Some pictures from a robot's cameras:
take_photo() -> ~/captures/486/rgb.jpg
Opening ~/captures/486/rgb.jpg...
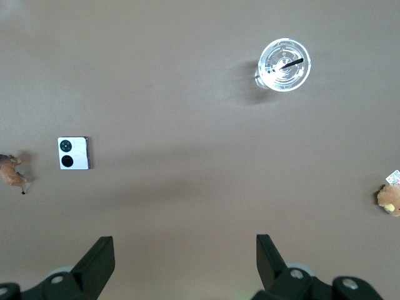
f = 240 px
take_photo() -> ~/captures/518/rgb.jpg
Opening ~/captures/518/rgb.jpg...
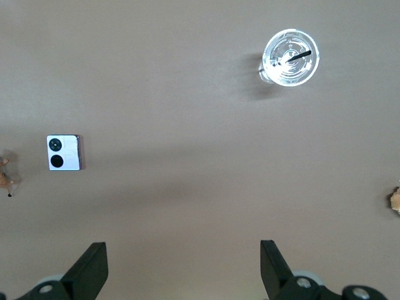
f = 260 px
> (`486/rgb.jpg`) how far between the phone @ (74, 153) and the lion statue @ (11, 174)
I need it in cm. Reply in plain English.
The distance is about 17.5 cm.
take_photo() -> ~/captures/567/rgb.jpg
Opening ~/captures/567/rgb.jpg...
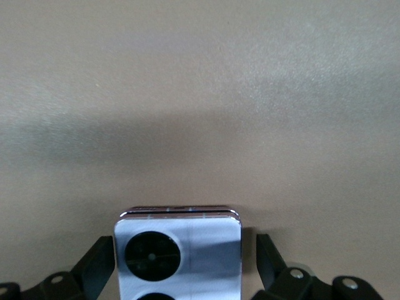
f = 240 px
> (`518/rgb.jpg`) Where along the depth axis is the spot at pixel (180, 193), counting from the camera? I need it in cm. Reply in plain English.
64.4 cm or so.
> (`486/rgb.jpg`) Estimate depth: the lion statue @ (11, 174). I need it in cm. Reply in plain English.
About 62.3 cm from the camera.
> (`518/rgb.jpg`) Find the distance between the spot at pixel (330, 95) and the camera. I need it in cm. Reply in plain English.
Somewhere near 59.0 cm.
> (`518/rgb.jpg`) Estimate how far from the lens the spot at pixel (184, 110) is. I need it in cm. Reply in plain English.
Estimated at 61.2 cm.
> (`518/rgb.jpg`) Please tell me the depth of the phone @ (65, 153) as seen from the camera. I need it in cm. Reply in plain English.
62.4 cm.
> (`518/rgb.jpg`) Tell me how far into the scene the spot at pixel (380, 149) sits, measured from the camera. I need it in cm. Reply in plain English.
60.4 cm.
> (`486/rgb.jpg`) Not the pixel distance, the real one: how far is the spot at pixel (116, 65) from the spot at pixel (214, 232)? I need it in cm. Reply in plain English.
About 50.4 cm apart.
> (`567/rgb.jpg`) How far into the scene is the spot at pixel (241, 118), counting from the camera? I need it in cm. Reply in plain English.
Around 14.2 cm.
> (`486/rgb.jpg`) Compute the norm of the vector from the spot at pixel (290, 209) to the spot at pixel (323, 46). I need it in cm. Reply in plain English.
~41.5 cm
